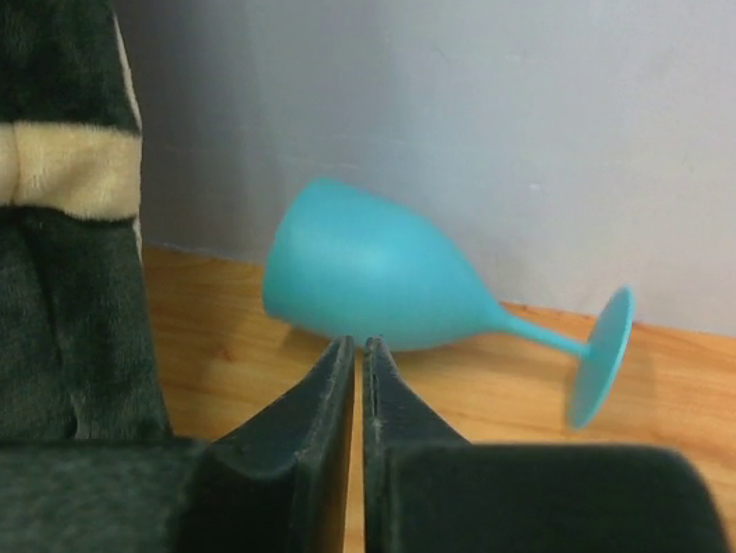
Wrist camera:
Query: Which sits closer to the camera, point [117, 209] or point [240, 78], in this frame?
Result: point [117, 209]
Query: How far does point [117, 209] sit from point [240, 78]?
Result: ~0.159 metres
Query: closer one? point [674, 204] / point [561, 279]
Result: point [674, 204]
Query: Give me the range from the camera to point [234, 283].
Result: ~0.381 metres
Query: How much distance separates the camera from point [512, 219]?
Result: ~0.323 metres
